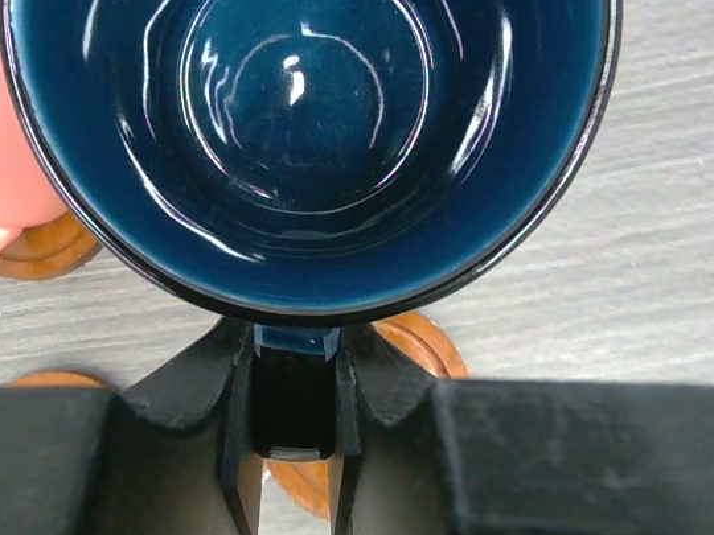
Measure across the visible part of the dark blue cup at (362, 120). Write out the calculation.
Physical span ≈ 8.6 cm
Edges: (21, 120), (598, 120)
Span in the image = 598 - 21 = 577 px
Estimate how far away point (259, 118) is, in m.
0.14
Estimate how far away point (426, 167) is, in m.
0.13
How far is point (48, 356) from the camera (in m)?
0.32
